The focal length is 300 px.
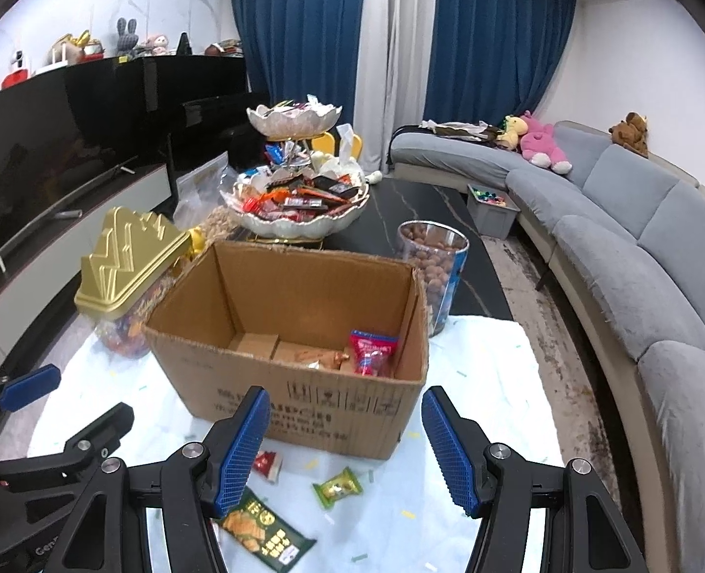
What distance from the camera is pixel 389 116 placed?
2.21 m

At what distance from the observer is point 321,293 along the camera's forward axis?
0.34 m

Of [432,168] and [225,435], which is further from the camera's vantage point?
[432,168]

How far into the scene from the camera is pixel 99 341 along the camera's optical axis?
36.1cm

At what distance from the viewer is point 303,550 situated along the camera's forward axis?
0.19 m

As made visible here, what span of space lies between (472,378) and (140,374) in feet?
1.50

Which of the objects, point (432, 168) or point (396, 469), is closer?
point (396, 469)

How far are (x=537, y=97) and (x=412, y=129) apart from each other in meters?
1.29

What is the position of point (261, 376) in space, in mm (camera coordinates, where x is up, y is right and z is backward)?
(-63, -66, -203)

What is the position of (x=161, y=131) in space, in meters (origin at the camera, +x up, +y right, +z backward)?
(0.922, -1.089, -1.321)

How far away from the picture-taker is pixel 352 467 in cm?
26.9

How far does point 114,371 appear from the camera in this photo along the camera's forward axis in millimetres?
325

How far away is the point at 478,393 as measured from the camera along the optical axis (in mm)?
346

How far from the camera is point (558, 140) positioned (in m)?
1.79

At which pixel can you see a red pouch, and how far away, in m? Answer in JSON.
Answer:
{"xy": [370, 352], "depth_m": 0.336}

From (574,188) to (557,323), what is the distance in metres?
1.07

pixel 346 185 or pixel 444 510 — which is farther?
pixel 346 185

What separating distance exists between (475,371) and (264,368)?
29.6cm
